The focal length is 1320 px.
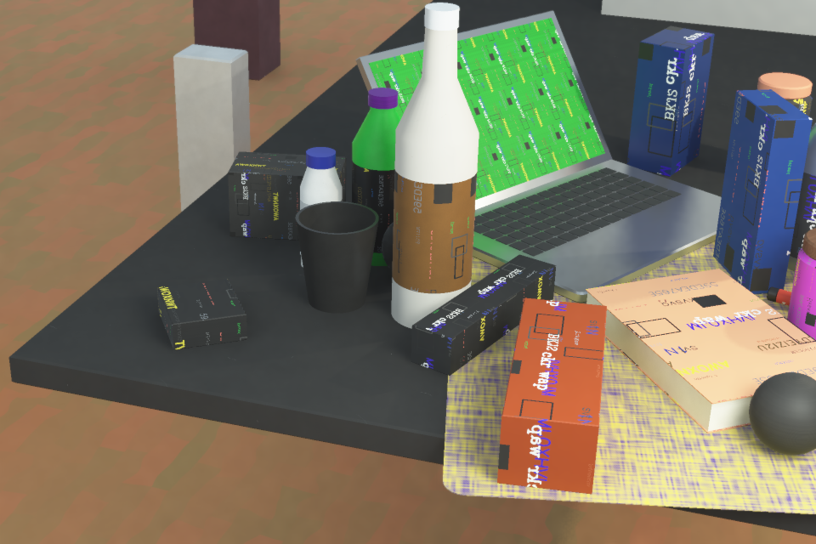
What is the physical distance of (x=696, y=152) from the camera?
5.544ft

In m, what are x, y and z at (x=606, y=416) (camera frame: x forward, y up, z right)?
(1.120, -0.122, 0.168)

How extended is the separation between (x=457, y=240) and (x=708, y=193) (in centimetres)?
46.0

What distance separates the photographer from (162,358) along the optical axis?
3.904ft

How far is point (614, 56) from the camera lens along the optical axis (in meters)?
2.10

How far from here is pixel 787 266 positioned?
133.1 cm

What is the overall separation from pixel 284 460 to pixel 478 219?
84.9 centimetres

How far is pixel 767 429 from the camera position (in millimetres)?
1048

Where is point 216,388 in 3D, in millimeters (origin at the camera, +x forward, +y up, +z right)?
(1144, -101, -166)

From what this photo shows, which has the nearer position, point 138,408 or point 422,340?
point 422,340

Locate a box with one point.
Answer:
(761,189)

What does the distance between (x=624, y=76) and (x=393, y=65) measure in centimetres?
64.2

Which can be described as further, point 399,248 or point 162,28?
point 162,28

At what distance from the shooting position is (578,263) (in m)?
1.36

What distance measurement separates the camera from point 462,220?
1209 mm

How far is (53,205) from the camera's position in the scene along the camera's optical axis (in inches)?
122.19

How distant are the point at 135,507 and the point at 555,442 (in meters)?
1.19

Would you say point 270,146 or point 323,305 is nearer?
point 323,305
